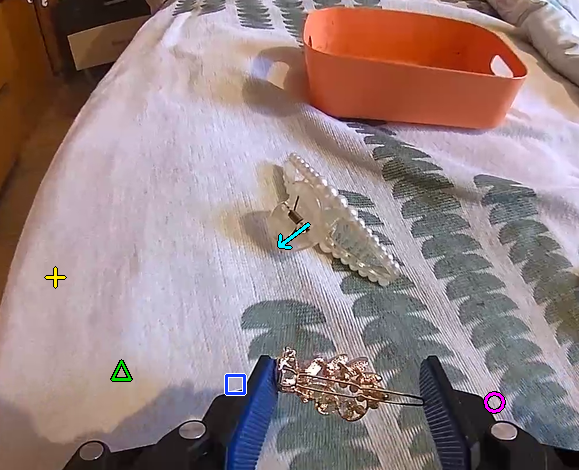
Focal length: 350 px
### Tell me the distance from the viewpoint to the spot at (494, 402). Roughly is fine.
154 mm

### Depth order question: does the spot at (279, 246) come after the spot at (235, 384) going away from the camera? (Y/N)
Y

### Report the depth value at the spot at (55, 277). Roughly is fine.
203 mm

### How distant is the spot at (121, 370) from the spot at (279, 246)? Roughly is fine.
115 mm

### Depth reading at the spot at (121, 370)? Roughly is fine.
162 mm

